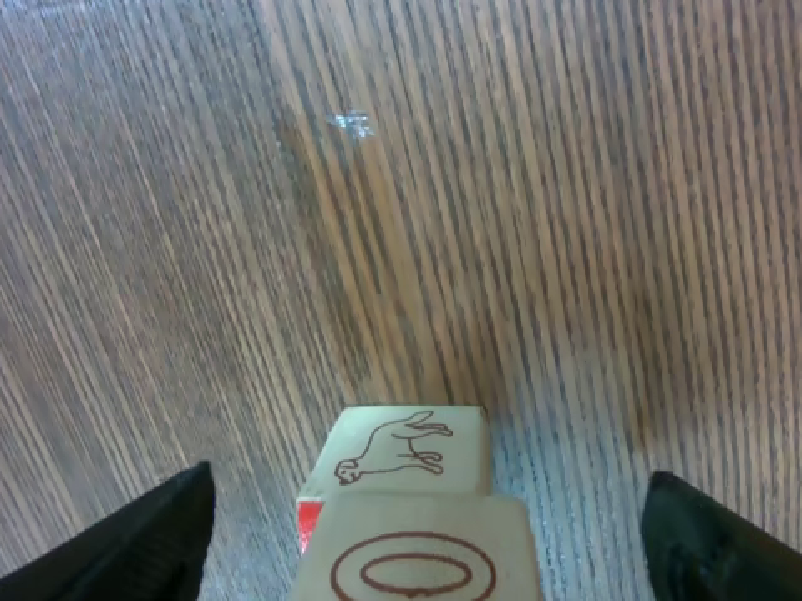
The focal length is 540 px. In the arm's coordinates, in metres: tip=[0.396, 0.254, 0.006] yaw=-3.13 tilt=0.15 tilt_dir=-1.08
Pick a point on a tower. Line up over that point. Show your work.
Tower: at (411, 535)
Going straight down, the gripper lands at: (433, 444)
Offset right in the image ≈ 0.000 m
Offset up in the image ≈ 0.011 m, after correcting for the viewing angle (in raw pixels, the point is below the landing spot)
Image right, in the arm's axes = (cos(yaw), sin(yaw)) = (cos(-3.13), sin(-3.13)) = (-1.000, -0.012)
Image up, in the arm's axes = (-sin(yaw), cos(yaw)) = (0.012, -1.000)
Move = offset right × image right + offset up × image up = 0.000 × (-1.000, -0.012) + 0.011 × (0.012, -1.000) = (0.000, -0.011) m
Goal = tip + move = (0.396, 0.254) + (0.000, -0.011) = (0.396, 0.243) m
Length of the move = √(0.000² + (-0.011)²) = 0.011 m
Lined up already (within 0.02 m)? 0.011 < 0.02, so yes
